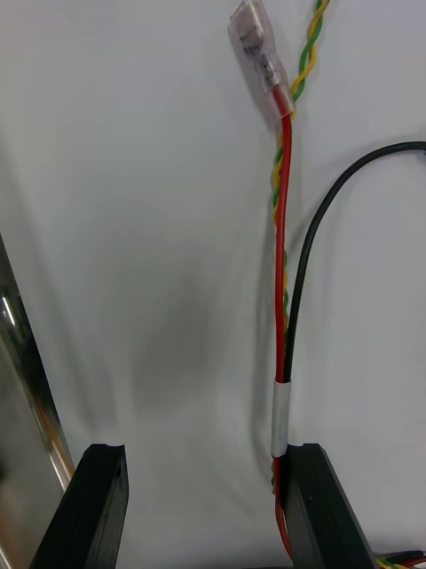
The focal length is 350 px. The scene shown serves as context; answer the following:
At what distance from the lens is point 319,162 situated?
0.09m

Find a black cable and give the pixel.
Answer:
[320,212]

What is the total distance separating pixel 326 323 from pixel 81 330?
70mm

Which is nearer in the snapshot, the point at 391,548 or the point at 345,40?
the point at 345,40

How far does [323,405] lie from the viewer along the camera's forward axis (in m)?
0.11

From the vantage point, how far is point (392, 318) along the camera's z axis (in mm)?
100

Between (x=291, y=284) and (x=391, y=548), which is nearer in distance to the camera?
(x=291, y=284)

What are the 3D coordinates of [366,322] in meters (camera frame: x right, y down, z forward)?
(0.046, 0.011, 0.100)

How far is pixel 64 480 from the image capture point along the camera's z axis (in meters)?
0.11

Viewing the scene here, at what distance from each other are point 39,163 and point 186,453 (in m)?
0.10

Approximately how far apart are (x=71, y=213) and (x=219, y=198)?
0.125 feet

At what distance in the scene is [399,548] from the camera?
13.3cm

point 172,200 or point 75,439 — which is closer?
point 172,200

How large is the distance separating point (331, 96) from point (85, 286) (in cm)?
7.8

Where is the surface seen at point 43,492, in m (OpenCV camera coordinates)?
(-0.049, 0.063, 0.106)

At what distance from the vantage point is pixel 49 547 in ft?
0.23

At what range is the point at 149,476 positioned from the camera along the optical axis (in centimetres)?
12.1

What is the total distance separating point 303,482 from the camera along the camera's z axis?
3.39 inches
